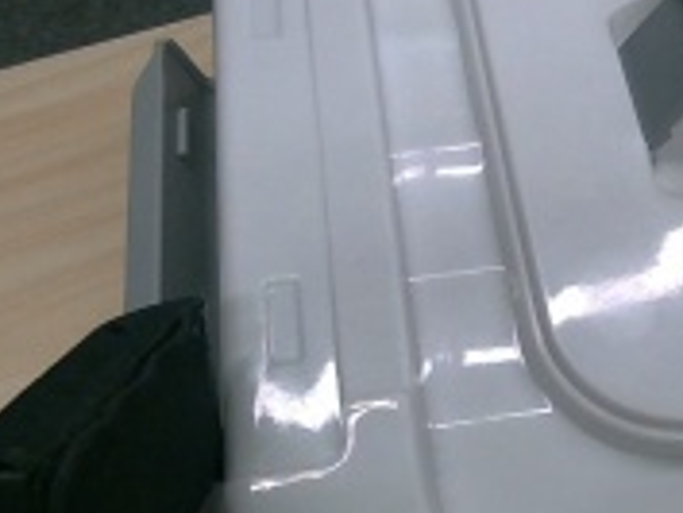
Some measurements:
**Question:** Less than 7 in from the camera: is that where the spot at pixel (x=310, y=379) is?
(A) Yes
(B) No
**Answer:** A

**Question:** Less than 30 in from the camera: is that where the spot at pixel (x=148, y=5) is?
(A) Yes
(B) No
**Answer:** B

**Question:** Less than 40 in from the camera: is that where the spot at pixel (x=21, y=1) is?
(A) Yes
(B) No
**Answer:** B

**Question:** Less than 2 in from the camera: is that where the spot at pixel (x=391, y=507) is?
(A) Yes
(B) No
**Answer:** B

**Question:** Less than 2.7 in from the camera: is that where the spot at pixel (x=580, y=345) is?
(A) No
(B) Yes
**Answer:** A

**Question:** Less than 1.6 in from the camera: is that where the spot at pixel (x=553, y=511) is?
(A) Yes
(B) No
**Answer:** B

